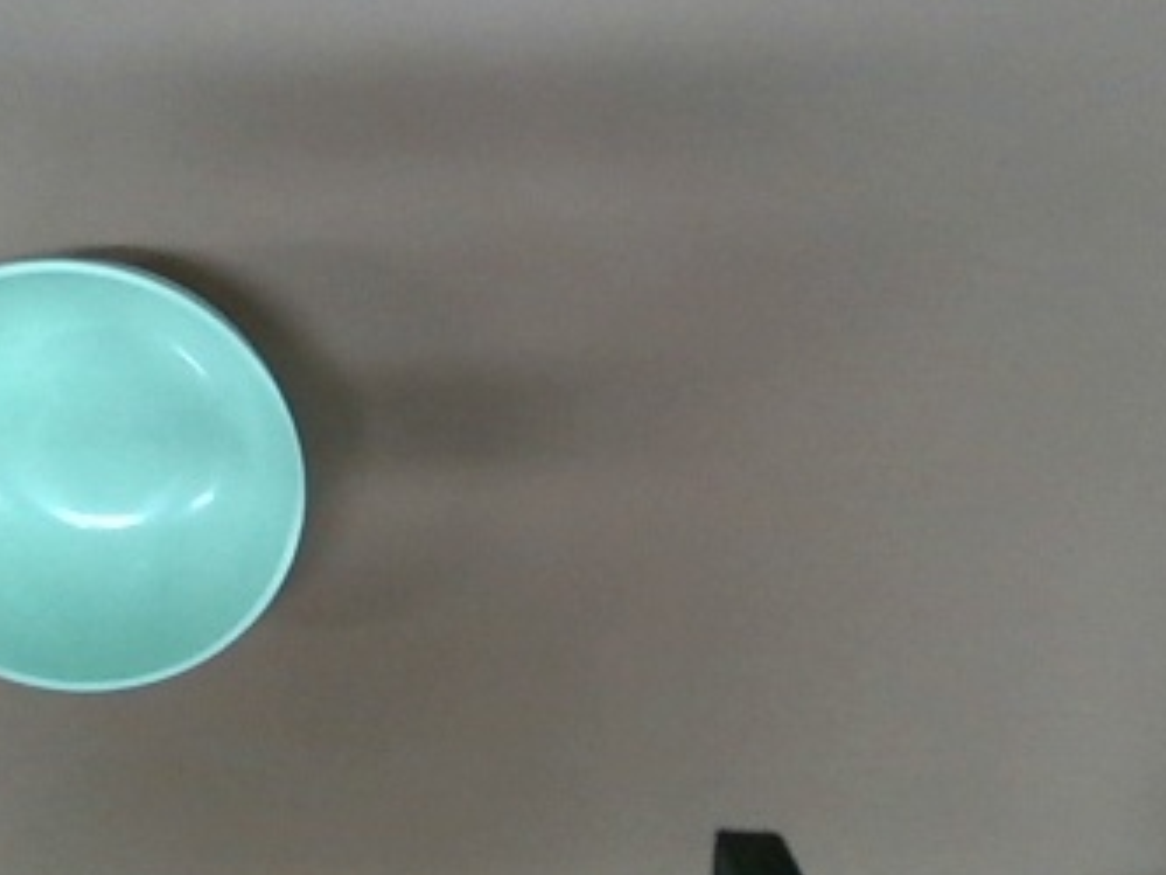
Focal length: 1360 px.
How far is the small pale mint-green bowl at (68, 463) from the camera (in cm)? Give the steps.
Real size: about 13.2 cm
Edge pixels: (68, 260), (68, 687)
Size in pixels = 687 - 260 = 427 px
Distance from the camera = focal length * real size / size in pixels = 1360 * 13.2 / 427 = 42.0 cm
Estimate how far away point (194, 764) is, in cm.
48.4
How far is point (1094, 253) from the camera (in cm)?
42.6
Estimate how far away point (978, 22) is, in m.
0.402
